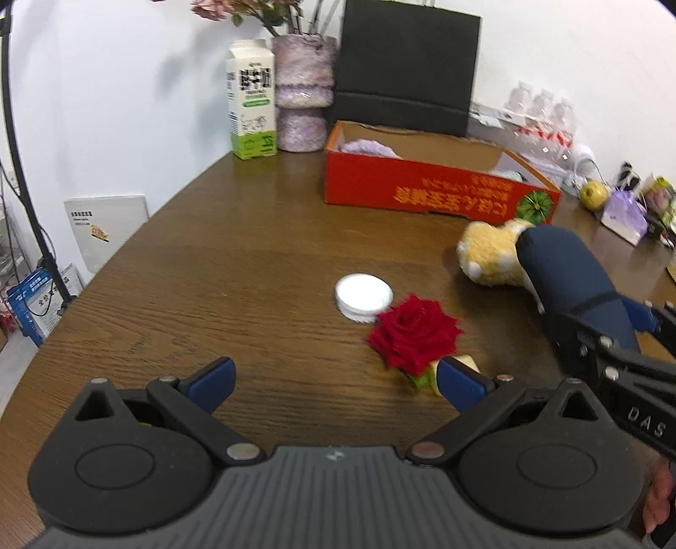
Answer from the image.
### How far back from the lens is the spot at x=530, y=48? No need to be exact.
Approximately 45 centimeters.

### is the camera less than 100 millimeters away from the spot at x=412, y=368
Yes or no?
No.

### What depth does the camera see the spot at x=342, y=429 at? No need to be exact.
It's 17 centimeters away.

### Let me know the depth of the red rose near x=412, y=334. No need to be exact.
Its depth is about 19 centimeters.

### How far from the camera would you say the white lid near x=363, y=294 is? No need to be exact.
The white lid near x=363, y=294 sits about 23 centimeters away.

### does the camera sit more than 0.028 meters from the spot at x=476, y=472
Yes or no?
Yes.

